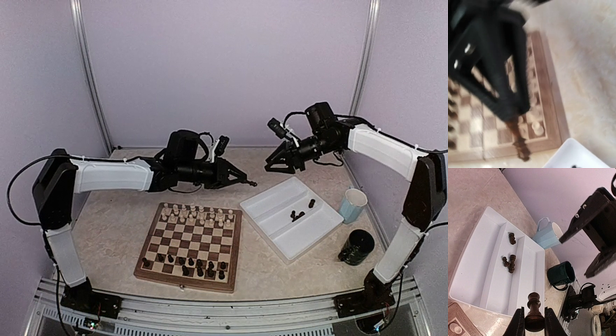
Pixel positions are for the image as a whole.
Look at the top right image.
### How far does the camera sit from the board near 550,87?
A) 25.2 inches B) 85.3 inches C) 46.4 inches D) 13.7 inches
D) 13.7 inches

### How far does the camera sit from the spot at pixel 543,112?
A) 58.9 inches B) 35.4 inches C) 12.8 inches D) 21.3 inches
C) 12.8 inches

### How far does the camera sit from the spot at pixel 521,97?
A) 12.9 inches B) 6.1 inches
B) 6.1 inches

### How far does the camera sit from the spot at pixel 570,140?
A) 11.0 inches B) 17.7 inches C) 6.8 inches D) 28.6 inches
A) 11.0 inches

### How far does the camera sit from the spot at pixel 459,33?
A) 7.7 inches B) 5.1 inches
B) 5.1 inches

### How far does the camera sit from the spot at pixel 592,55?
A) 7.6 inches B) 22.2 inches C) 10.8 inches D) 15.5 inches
D) 15.5 inches

